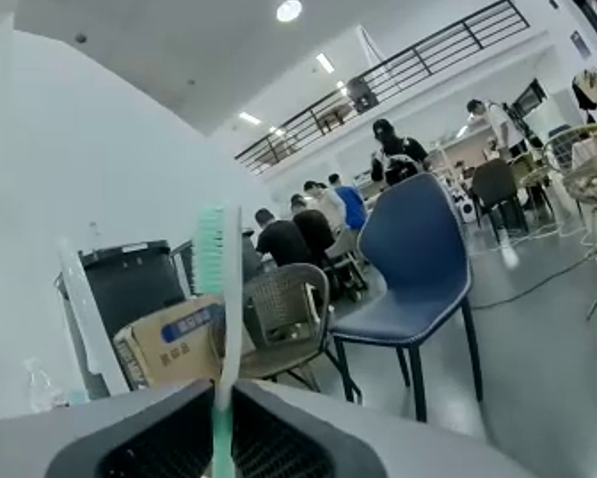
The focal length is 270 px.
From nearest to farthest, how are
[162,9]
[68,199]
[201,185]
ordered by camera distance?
[68,199], [201,185], [162,9]

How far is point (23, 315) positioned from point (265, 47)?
252.66 inches

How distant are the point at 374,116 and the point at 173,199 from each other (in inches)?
183.81

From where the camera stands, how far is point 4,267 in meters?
0.47

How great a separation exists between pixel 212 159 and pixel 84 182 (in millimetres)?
2056

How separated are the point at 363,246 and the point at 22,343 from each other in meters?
1.28

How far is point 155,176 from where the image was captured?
205.6 centimetres

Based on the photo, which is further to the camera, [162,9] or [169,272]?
[162,9]

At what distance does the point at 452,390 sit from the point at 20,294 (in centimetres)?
160.0

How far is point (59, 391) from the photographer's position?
0.31 m

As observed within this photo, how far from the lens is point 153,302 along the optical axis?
1088 mm

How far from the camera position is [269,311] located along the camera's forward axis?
1140 millimetres

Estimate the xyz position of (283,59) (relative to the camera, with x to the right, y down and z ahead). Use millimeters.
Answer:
(-161, -4135, 5647)

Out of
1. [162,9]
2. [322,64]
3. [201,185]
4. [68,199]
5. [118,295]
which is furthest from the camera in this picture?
[322,64]

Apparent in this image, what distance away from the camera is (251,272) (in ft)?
6.19

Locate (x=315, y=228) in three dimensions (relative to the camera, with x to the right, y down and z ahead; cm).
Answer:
(18.4, -11.5, 293.7)

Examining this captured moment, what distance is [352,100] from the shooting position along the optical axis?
5.66 metres

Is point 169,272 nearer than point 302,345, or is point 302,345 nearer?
point 302,345

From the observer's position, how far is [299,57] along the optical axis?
5.74m

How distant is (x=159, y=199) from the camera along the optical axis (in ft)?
6.48

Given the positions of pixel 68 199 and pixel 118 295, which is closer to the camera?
pixel 118 295

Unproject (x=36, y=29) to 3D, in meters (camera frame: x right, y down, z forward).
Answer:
(-3.911, -3.602, 2.345)

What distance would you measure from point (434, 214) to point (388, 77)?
5684mm
